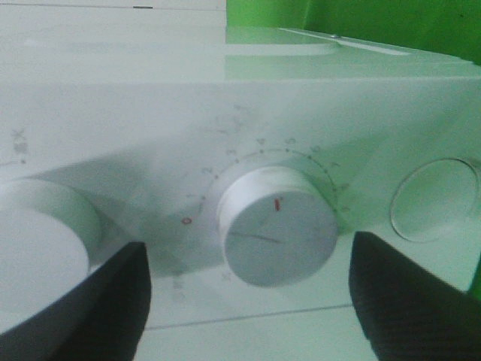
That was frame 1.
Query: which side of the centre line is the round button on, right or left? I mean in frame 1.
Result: right
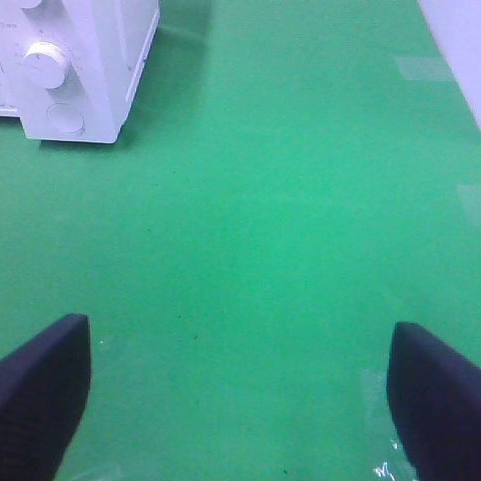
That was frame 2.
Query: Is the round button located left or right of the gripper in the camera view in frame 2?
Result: left
